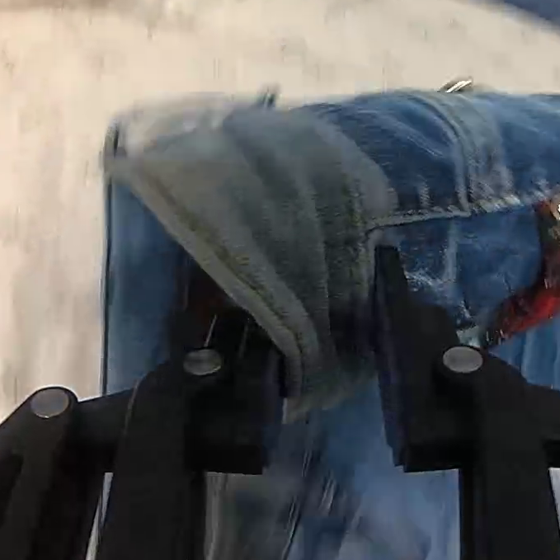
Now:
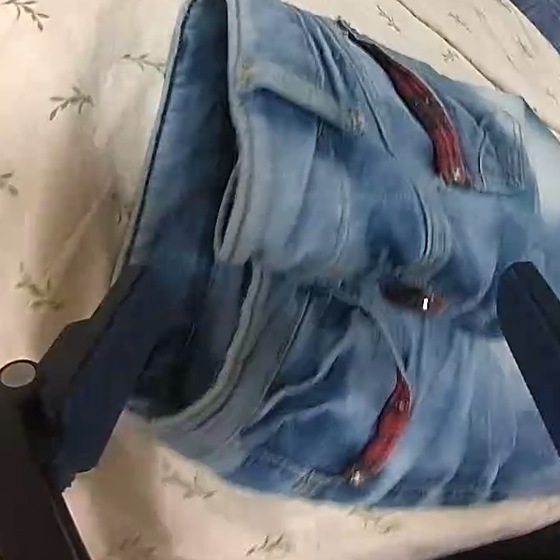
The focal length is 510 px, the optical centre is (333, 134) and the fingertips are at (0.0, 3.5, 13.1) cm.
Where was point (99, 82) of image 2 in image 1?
[36, 356]
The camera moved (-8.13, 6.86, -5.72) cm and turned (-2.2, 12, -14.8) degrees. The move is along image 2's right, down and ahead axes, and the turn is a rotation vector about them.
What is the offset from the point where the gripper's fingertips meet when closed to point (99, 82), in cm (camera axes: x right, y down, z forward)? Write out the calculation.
Same point in image 1: (36, 356)
Lens distortion: too large to triangulate
Estimated depth ≈ 20.8 cm
Right of the camera ≈ -10.4 cm
Down from the camera ≈ -2.3 cm
Offset = (right, down, depth) - fingertips = (-10.4, -2.3, 20.8) - (0.0, 3.5, 13.1) = (-10.4, -5.8, 7.7) cm
If I closed now, would that point be between the fingertips? no
